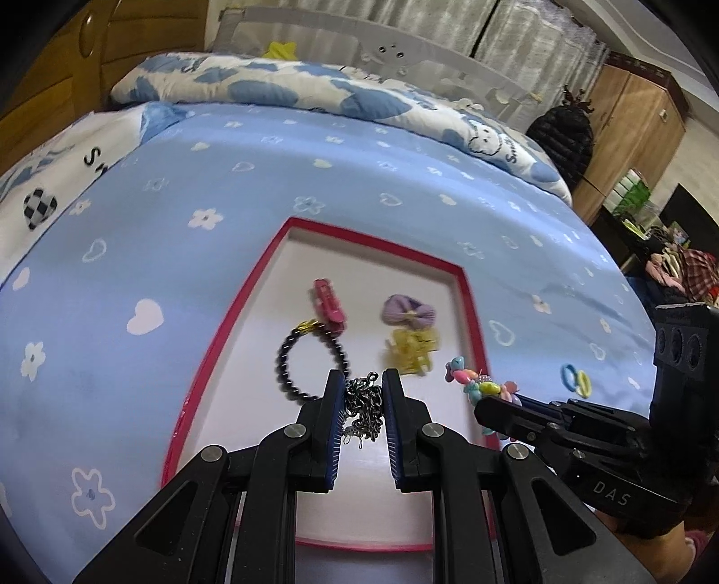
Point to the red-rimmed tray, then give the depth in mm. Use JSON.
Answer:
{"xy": [268, 255], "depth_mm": 250}

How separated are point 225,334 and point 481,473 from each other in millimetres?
180

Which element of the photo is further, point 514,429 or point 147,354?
point 147,354

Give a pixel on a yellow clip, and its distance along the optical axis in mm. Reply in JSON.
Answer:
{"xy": [410, 350], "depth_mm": 221}

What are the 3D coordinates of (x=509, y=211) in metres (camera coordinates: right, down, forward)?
(0.364, -0.240, 0.594)

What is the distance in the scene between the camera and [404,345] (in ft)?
0.743

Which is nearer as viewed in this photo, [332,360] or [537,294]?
[332,360]

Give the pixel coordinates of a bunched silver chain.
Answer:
[363,405]

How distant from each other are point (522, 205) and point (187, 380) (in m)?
0.863

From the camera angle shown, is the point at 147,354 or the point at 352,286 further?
the point at 352,286

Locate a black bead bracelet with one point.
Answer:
(309,358)

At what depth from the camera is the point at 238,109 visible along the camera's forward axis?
0.571 metres

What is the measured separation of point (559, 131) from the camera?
148.8 cm

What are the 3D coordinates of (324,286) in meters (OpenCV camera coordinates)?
(-0.036, -0.020, 0.256)

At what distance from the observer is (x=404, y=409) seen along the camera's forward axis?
90 millimetres

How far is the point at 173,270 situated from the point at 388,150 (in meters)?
0.563

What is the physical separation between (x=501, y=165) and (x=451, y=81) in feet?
2.444

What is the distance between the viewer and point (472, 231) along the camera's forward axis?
44.2 cm

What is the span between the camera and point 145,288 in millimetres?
200

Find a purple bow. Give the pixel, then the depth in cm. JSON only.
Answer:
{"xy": [409, 309], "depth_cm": 26.2}

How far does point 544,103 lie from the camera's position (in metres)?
1.498

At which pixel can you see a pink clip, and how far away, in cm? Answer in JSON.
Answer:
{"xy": [328, 305], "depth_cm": 24.2}

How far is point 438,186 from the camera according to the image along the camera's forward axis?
531 mm
